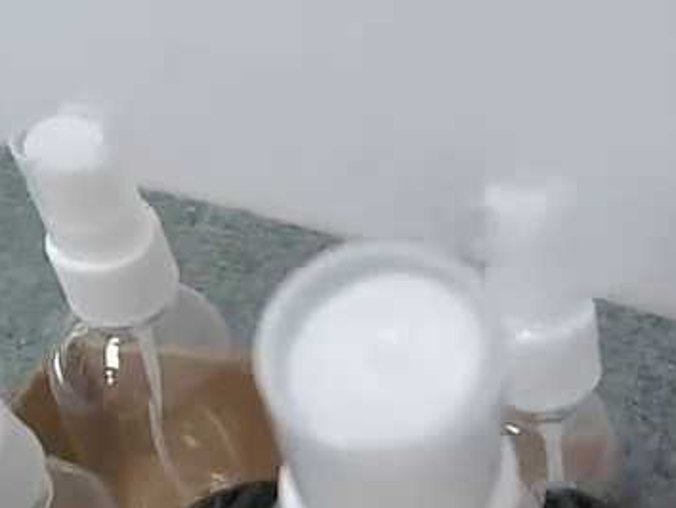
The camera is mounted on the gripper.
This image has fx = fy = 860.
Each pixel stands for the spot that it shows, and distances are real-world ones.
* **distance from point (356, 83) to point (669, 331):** 15.4 cm
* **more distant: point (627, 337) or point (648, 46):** Point (627, 337)
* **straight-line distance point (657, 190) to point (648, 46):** 5.3 cm
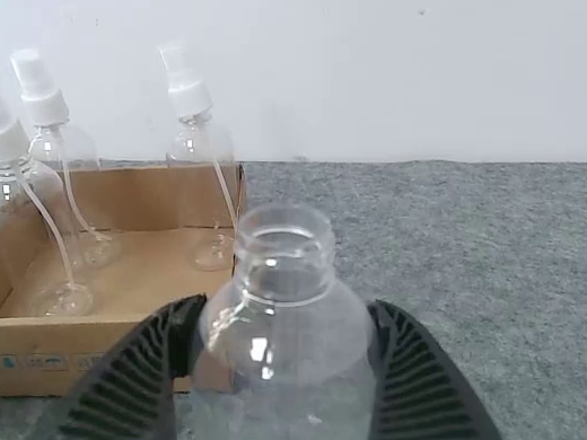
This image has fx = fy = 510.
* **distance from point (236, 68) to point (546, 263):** 29.2 cm
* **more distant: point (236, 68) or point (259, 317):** Point (236, 68)
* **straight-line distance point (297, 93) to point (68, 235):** 23.3 cm
